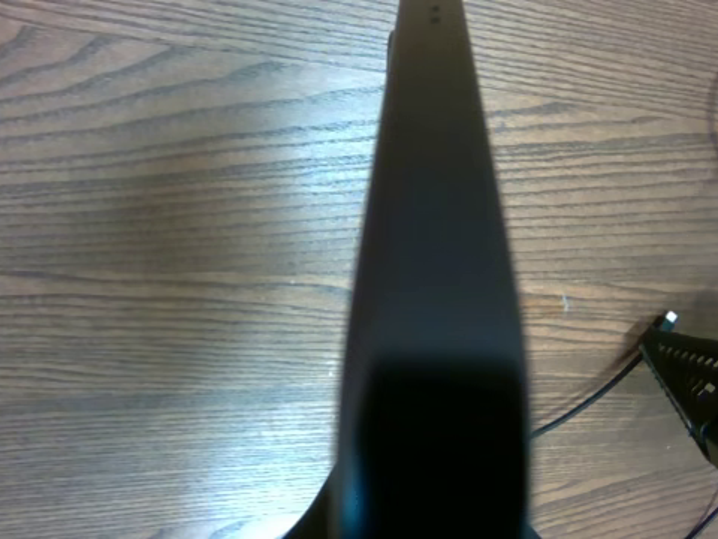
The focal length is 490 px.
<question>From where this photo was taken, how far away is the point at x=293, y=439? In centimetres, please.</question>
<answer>31.9 cm</answer>
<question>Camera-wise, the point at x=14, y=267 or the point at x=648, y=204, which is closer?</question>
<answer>the point at x=14, y=267</answer>
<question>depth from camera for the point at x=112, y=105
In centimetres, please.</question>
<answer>26.1 cm</answer>
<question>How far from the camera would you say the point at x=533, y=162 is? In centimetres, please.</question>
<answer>31.0 cm</answer>
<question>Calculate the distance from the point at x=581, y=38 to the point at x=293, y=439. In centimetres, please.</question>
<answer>31.8 cm</answer>
